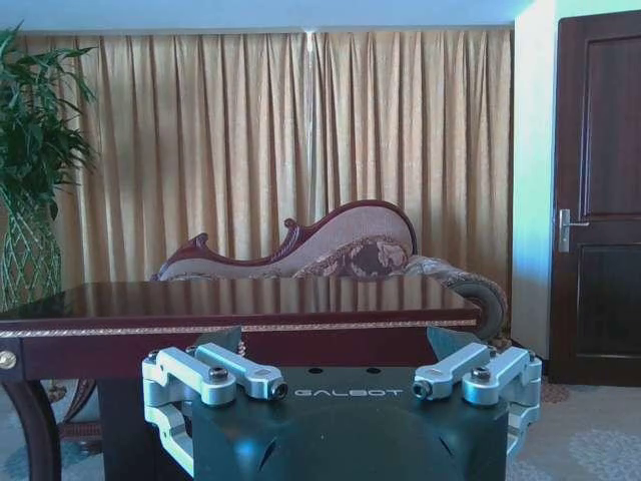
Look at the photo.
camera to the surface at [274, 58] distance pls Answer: ~116 inches
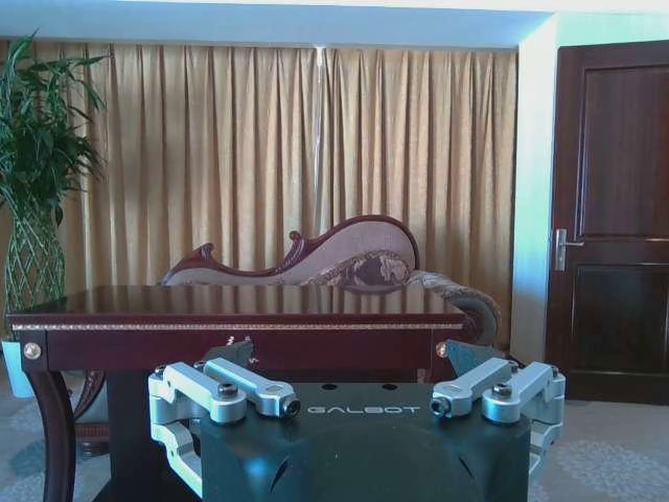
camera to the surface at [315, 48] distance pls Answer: ~122 inches
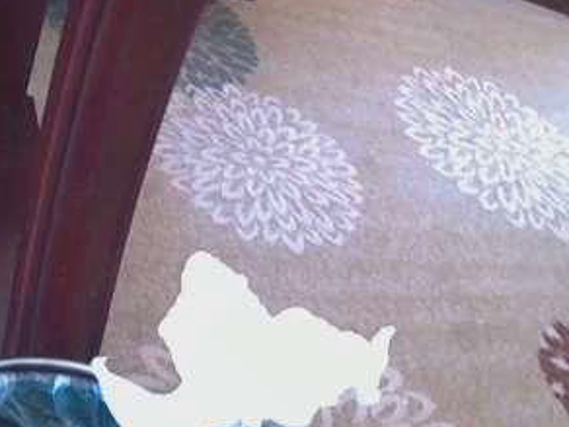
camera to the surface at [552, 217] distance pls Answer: ~53 inches
